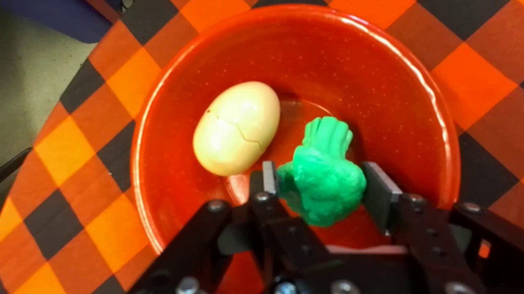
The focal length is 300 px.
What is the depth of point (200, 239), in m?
0.10
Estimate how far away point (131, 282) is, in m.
0.22
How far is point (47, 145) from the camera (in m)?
0.24
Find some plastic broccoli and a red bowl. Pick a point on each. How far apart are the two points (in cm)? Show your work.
Plastic broccoli: at (327, 183), depth ≈ 14.5 cm
Red bowl: at (303, 36), depth ≈ 15.8 cm
Gap across the image ≈ 7.7 cm
Depth gap = 15.8 - 14.5 = 1.3 cm
Distance = √(gap across the image² + depth gap²) = √(7.7² + 1.3²) = 7.8 cm
